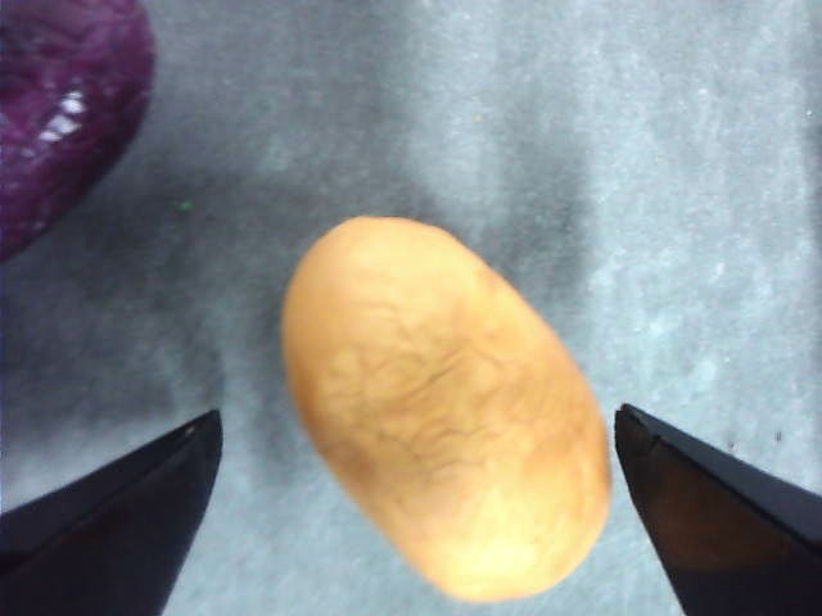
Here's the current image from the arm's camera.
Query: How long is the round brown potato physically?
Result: Around 3.3 inches, longest side.
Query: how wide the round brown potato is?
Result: 2.1 inches or so.
